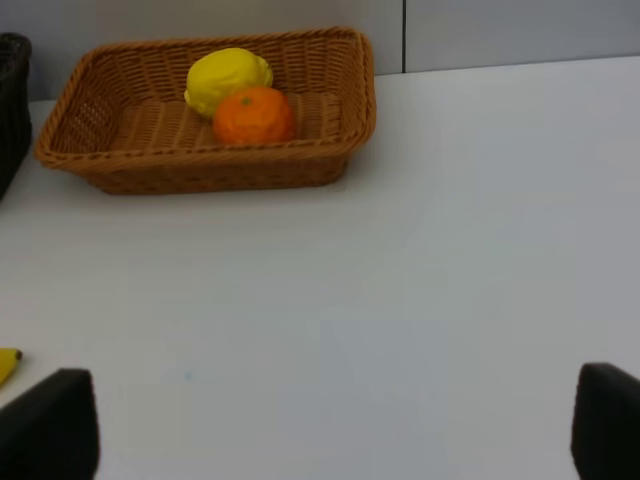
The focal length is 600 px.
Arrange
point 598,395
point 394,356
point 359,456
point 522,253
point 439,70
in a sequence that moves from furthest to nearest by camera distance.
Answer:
1. point 439,70
2. point 522,253
3. point 394,356
4. point 359,456
5. point 598,395

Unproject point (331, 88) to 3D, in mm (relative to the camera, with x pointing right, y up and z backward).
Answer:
(13, 164, -640)

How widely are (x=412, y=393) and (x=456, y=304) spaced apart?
8.3 centimetres

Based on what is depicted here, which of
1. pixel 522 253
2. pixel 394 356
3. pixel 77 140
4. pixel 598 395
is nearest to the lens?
pixel 598 395

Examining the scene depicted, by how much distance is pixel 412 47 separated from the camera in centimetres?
64.7

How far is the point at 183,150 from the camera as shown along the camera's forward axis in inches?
19.94

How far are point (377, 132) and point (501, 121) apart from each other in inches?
4.81

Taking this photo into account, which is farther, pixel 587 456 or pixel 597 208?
pixel 597 208

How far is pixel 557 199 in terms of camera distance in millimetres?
520

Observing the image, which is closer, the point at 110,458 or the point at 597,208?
the point at 110,458

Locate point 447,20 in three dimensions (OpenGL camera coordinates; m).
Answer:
(0.132, 0.229, -0.623)

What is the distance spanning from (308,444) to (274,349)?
3.09 inches

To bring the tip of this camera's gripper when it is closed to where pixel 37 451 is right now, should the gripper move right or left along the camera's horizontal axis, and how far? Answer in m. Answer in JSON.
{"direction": "left", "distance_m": 0.050}

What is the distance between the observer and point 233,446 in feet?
1.31

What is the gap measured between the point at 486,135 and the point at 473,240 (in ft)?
0.46

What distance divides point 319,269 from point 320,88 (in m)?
0.24

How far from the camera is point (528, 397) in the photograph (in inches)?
15.75

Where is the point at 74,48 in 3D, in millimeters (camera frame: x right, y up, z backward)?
(-264, 210, -656)

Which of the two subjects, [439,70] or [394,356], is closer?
[394,356]

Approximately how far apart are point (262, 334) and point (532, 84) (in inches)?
15.69

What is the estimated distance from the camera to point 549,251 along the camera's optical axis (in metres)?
0.48

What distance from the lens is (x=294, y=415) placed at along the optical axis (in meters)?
0.41

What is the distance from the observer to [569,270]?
467 mm

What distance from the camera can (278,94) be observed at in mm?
556

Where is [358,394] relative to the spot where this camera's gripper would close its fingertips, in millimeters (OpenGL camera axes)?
(22, -73, -295)

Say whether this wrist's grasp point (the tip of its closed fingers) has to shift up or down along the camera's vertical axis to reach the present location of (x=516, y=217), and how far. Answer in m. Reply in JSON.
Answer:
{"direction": "up", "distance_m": 0.052}

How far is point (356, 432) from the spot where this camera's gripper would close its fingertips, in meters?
0.29
